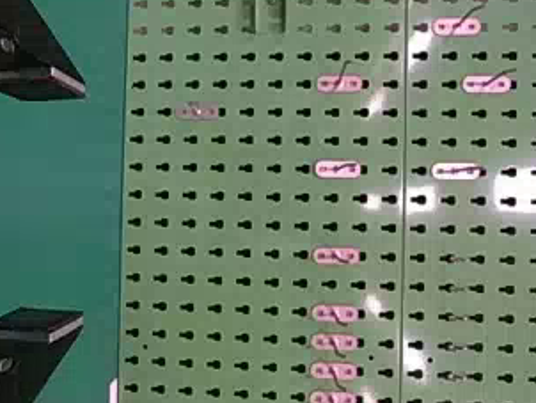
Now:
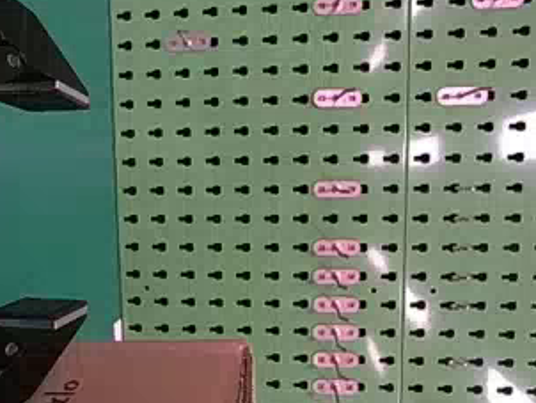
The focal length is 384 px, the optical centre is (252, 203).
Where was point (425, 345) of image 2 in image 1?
out of view
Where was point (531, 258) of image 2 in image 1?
[526, 330]
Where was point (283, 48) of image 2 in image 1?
[287, 121]
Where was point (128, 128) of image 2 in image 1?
[136, 189]
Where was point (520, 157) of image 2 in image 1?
[512, 230]
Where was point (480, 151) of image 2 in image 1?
[473, 223]
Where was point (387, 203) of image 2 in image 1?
[385, 270]
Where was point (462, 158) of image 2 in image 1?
[456, 229]
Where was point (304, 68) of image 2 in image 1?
[306, 139]
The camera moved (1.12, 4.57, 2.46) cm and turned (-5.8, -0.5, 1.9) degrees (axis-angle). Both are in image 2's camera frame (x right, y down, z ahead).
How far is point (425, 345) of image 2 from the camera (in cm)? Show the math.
Match in image 1: out of view, so can't triangulate
Depth by eye ≈ 74.7 cm
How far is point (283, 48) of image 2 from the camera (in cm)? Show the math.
Match in image 1: (287, 121)
Lens distortion: small
Without the rotation = (287, 121) rotated by (5.8, 0.5, -1.9) degrees = (288, 78)
Shift in y = 78 − 48 = 30 px
Pixels from centre = 78 − 203 = -125 px
Depth = (focal length × move down − pixels from centre × move ahead) ÷ shift = (384 × 4.57 − (-125) × 2.46) ÷ 30 = (1754.88 − (-307.5)) ÷ 30 = 2062.38 ÷ 30 = 68.7 cm
